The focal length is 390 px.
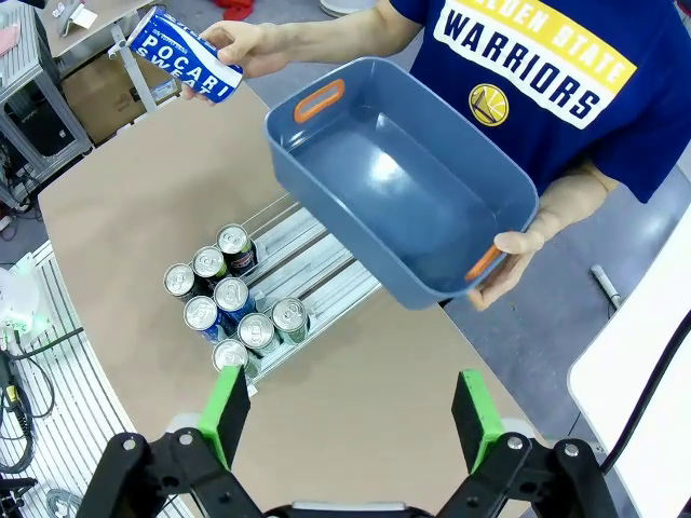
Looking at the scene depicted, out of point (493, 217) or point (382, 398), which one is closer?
point (493, 217)

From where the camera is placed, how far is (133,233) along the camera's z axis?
28.37 inches

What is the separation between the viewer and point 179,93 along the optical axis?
1851mm

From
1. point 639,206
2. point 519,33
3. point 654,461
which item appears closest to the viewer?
point 519,33

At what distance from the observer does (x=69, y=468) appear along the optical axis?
658 mm

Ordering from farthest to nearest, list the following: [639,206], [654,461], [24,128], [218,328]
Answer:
[639,206]
[24,128]
[654,461]
[218,328]

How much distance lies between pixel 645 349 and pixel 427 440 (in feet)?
1.941

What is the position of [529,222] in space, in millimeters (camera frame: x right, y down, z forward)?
(228, -55, 440)

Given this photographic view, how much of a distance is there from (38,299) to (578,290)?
220.7cm

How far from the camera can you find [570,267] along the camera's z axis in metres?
1.782

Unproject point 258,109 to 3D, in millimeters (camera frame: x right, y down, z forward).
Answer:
(-201, -369, 841)

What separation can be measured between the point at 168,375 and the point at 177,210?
1.079 feet

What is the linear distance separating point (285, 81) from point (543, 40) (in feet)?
6.048

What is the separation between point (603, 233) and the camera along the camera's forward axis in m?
1.854

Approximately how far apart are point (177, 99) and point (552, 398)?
188.4cm

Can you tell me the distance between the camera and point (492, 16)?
1.343 ft

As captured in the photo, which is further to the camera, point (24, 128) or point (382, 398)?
point (24, 128)

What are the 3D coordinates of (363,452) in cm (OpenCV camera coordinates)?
(3.2, 31.7, 61.5)

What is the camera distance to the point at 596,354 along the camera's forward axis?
0.707 metres

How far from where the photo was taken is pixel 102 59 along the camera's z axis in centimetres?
151.6

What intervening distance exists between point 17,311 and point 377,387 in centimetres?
85.1

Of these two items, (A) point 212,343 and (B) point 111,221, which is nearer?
(A) point 212,343

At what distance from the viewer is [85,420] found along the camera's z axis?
703mm
